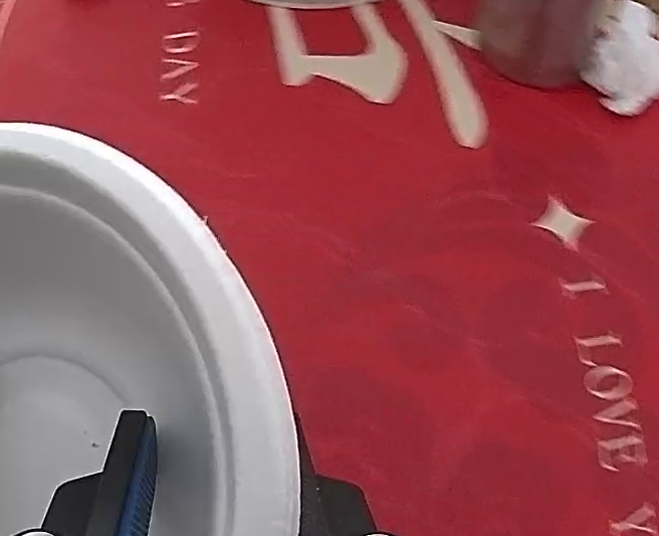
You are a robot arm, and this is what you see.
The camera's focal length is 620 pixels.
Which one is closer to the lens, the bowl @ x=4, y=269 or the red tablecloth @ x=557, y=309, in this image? the bowl
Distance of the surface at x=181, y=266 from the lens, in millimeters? 88 millimeters
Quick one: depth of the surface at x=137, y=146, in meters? 0.298 meters
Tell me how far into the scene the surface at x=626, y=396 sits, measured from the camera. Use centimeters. 22.8 centimeters
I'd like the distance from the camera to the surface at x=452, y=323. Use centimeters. 24.6 centimeters
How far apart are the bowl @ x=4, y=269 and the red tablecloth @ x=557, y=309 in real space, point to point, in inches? 8.3 inches
